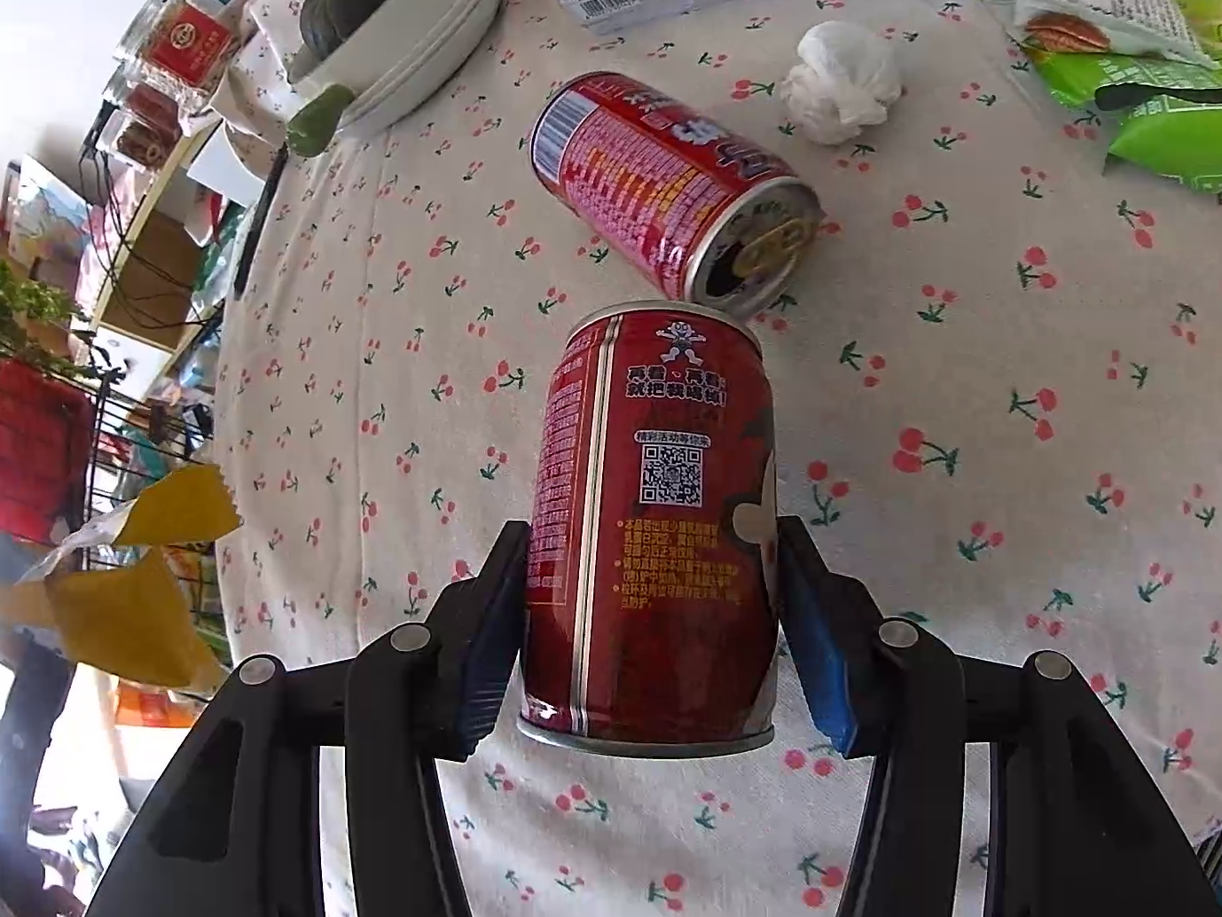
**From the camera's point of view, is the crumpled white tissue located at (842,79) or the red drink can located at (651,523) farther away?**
the crumpled white tissue

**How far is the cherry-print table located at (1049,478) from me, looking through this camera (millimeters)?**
114 mm, roughly.

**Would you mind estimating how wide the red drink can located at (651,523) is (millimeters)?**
Roughly 47 mm.

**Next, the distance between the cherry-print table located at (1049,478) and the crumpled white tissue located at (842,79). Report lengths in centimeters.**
Somewhere around 13.2 cm.

